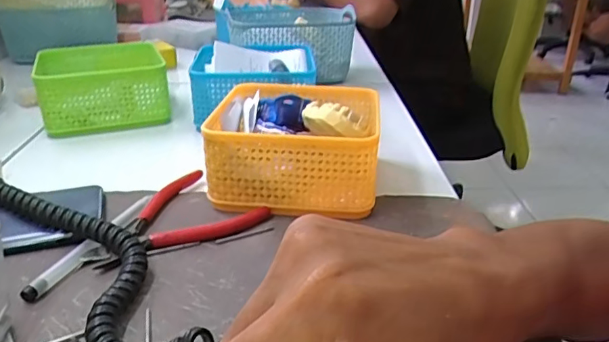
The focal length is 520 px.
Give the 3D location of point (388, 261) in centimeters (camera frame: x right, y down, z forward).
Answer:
(2.9, 3.1, 17.9)

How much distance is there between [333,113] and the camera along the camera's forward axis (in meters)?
0.41

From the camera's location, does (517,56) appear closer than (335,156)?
No

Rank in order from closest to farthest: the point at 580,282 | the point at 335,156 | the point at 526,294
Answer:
the point at 526,294 < the point at 580,282 < the point at 335,156

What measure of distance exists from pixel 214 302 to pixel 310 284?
16.4 centimetres

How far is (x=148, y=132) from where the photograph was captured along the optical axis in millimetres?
564

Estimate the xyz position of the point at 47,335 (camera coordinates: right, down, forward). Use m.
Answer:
(-0.137, 0.088, 0.280)

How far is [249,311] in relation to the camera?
180 mm

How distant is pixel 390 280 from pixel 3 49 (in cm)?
80.1

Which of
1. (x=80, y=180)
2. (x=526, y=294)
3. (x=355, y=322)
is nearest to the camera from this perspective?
(x=355, y=322)

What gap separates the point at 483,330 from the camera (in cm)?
18.4

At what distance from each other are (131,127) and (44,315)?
0.29 metres

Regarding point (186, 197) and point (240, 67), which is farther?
point (240, 67)

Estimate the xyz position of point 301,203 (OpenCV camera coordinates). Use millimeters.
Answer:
(-2, 24, 387)

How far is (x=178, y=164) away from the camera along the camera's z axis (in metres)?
0.59

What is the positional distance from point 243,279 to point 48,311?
0.11 metres

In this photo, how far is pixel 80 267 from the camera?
0.33 meters

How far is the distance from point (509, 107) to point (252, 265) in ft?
3.80

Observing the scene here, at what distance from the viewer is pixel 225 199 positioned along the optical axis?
39.4 centimetres

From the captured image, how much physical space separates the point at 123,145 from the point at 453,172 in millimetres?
1627

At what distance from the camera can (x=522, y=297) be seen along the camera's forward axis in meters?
0.21

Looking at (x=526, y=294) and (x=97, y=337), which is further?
(x=97, y=337)

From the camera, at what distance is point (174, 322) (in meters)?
0.29
